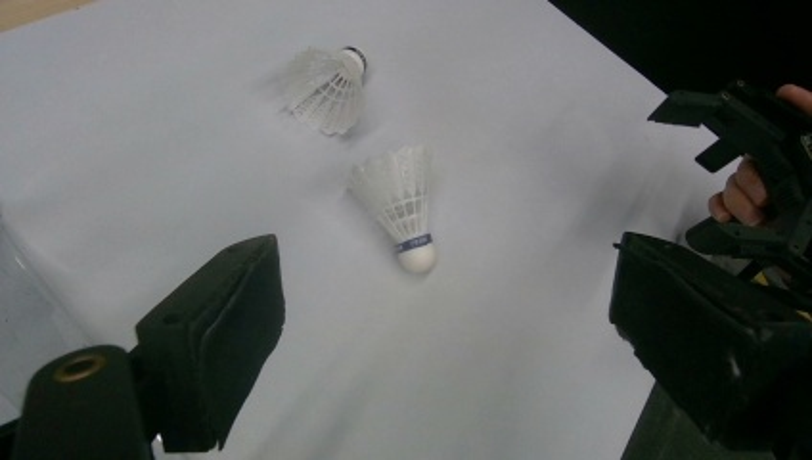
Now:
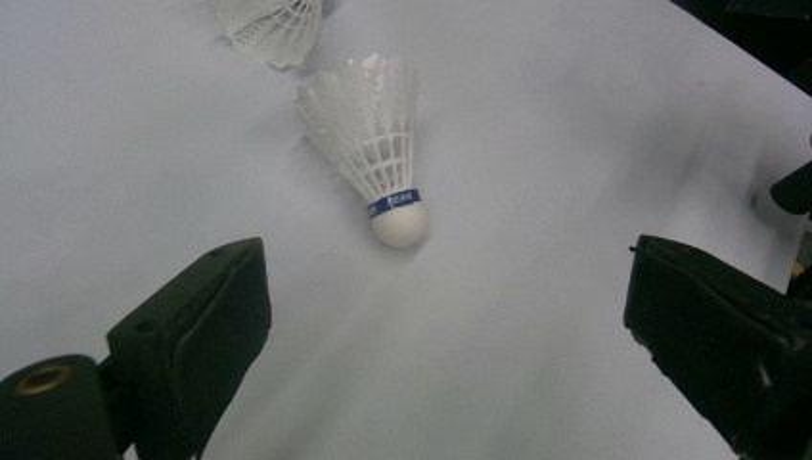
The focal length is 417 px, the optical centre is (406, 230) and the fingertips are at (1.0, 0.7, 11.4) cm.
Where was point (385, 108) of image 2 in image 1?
[411, 181]
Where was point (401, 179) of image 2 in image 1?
[420, 227]
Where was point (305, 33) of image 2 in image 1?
[346, 106]
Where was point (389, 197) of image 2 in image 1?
[411, 240]
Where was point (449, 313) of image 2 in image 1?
[449, 319]
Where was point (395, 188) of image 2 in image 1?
[416, 233]
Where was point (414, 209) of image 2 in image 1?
[428, 248]
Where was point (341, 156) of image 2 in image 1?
[379, 211]
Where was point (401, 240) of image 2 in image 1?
[417, 267]
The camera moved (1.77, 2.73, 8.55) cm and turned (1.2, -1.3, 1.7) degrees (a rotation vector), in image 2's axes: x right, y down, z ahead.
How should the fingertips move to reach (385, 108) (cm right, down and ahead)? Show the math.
Same point in image 1: (411, 181)
Lens distortion: small
With the camera's turn undone = (411, 181) rotated by (-1.2, 1.3, -1.7) degrees = (419, 190)
Parallax in y = 190 - 108 = 82 px
Pixels from centre = 190 - 230 = -40 px
Depth = (focal length * move down - pixels from centre * move ahead) / parallax = (417 * 2.73 - (-40) * 8.55) / 82 = (1138.41 - (-342)) / 82 = 1480.41 / 82 = 18.1 cm
Right of the camera = (x - centre x) * depth / focal length = (385 - 406) * 18.1 / 417 = -0.9 cm
Down from the camera = (y - centre y) * depth / focal length = (108 - 230) * 18.1 / 417 = -5.3 cm
From the fingertips = (right, down, depth) - fingertips = (-0.9, -5.3, 18.1) - (1.0, 0.7, 11.4) = (-1.9, -6.0, 6.7) cm
Between the fingers? no
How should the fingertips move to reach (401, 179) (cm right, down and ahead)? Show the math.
Same point in image 1: (420, 227)
Lens distortion: small
With the camera's turn undone = (420, 227) rotated by (-1.2, 1.3, -1.7) degrees = (430, 235)
Parallax in y = 235 - 179 = 56 px
Pixels from centre = 235 - 230 = 5 px
Depth = (focal length * move down - pixels from centre * move ahead) / parallax = (417 * 2.73 - 5 * 8.55) / 56 = (1138.41 - 42.75) / 56 = 1095.66 / 56 = 19.6 cm
Right of the camera = (x - centre x) * depth / focal length = (401 - 406) * 19.6 / 417 = -0.2 cm
Down from the camera = (y - centre y) * depth / focal length = (179 - 230) * 19.6 / 417 = -2.4 cm
From the fingertips = (right, down, depth) - fingertips = (-0.2, -2.4, 19.6) - (1.0, 0.7, 11.4) = (-1.2, -3.1, 8.2) cm
Between the fingers? no
